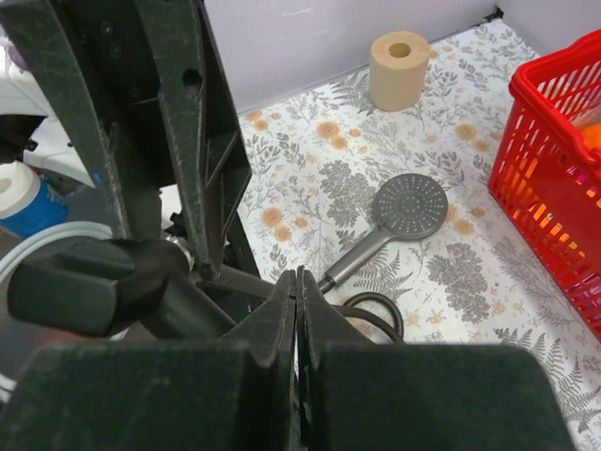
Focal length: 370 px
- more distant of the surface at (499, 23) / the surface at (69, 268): the surface at (499, 23)
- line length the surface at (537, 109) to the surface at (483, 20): 23.6 in
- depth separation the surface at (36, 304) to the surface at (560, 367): 17.0 in
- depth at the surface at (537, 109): 16.7 in
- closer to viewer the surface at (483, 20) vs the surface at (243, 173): the surface at (243, 173)
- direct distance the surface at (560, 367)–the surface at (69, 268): 24.7 in
